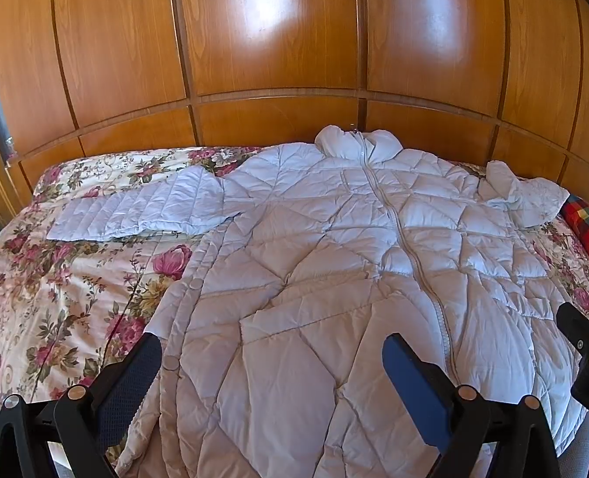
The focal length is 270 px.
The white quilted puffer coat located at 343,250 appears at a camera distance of 30.3 centimetres.
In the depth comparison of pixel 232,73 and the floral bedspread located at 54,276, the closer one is the floral bedspread located at 54,276.
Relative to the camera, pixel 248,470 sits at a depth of 13.3 centimetres.
